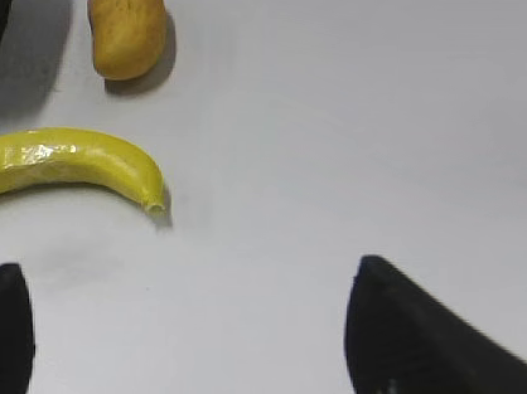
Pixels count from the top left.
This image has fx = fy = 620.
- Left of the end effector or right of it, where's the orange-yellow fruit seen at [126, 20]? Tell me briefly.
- Left, I think.
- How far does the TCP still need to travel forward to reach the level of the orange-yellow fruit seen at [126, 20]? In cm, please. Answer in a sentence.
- It's 33.7 cm.
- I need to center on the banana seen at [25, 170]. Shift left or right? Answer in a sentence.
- The answer is left.
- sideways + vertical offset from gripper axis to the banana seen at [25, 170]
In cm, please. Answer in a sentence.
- It's 9.7 cm left and 7.5 cm down.
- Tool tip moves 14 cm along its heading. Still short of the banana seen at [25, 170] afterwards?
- yes
